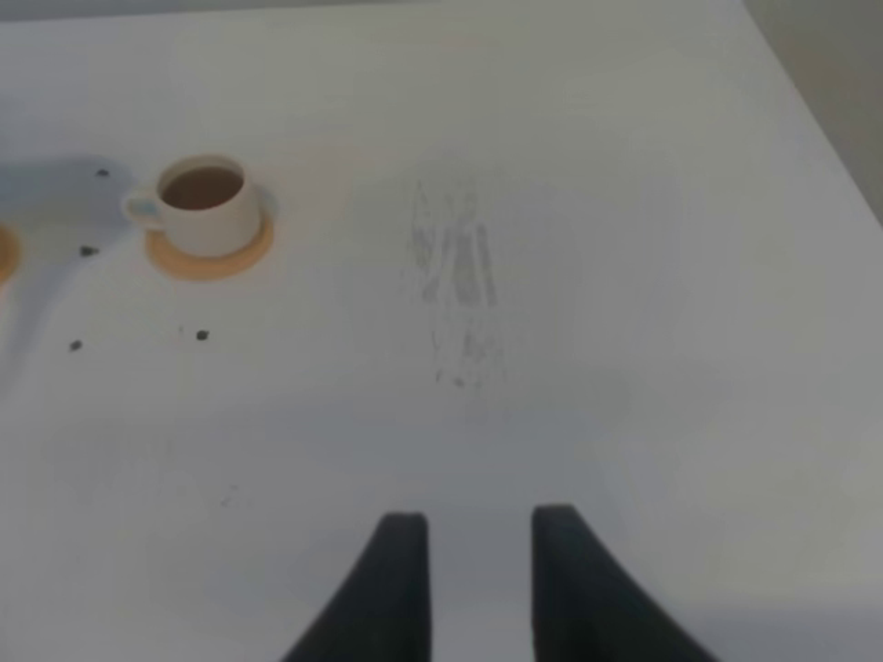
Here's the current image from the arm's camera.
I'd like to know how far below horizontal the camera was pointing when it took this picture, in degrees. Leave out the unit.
50
